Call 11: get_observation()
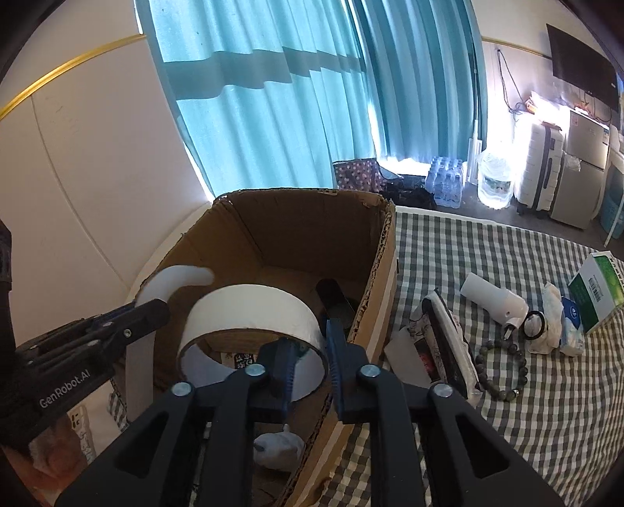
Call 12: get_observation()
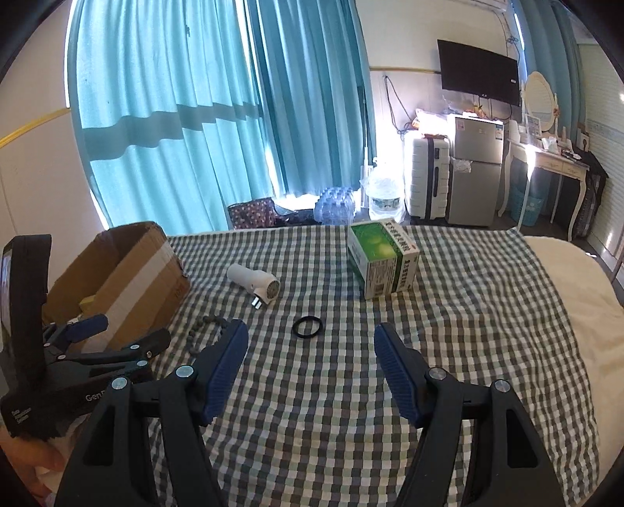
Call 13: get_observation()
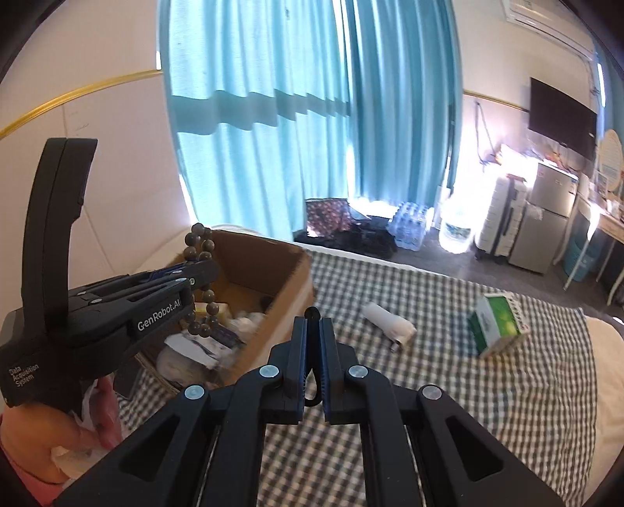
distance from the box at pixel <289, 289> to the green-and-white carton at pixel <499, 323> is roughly 324 millimeters
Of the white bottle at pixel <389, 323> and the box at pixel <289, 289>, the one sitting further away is the white bottle.
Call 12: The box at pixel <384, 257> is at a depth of 287 millimeters.
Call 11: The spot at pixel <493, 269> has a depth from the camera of 266 millimeters.
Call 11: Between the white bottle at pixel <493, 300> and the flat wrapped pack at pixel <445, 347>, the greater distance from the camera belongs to the white bottle.
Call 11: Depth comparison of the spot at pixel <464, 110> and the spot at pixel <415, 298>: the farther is the spot at pixel <464, 110>.
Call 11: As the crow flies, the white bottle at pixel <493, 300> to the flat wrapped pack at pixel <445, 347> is 112 millimeters.
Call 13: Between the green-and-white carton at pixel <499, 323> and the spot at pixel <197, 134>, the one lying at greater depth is the spot at pixel <197, 134>.
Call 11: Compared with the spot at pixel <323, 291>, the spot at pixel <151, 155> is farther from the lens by 161 millimeters.
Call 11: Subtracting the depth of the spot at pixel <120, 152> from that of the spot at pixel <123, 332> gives -267 millimeters.
